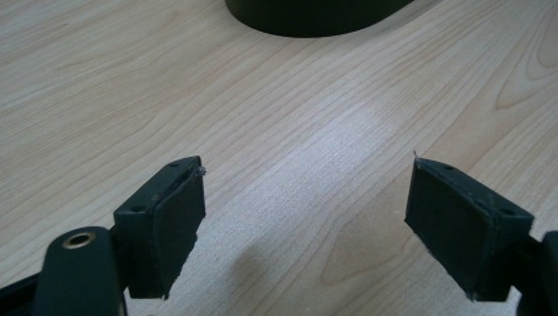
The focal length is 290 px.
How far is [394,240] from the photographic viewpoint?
0.117 meters

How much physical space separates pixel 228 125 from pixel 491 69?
0.155 meters

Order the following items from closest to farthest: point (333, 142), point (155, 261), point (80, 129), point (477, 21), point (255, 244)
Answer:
point (155, 261), point (255, 244), point (333, 142), point (80, 129), point (477, 21)

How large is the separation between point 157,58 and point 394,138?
16.4 centimetres

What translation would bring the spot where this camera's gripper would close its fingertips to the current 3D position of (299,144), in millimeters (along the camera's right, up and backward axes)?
(1, 14, -35)

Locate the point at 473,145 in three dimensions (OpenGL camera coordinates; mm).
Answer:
(95, 6, -137)

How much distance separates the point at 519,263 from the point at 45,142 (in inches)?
8.46

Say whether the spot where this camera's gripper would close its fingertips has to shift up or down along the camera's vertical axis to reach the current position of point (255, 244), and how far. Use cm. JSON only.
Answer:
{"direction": "down", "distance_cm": 3.0}

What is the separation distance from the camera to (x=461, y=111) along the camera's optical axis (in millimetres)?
149

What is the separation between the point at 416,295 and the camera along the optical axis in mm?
105

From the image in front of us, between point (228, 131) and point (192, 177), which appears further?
point (228, 131)

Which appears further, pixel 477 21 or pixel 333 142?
pixel 477 21

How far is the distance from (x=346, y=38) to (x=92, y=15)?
0.212 metres

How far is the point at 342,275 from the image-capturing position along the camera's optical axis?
0.111 meters

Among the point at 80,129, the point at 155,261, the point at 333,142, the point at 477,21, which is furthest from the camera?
the point at 477,21

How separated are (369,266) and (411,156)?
0.058 m

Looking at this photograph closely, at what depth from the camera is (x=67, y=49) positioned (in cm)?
21.4

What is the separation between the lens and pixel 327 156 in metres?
0.142

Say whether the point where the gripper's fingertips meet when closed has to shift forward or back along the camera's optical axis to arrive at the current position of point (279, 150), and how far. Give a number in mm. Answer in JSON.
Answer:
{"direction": "forward", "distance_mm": 33}

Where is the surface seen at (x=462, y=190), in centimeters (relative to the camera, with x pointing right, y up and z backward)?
(4.6, -0.8, -7.0)

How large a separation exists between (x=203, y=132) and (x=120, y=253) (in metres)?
0.100

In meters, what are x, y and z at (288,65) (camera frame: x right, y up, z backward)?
(0.007, 0.059, -0.181)

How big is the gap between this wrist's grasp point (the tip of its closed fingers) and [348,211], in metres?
0.029

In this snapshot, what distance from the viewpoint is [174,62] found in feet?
0.635

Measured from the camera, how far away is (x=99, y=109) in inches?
6.87

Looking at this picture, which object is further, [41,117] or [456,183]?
[41,117]

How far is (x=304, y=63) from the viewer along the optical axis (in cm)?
18.1
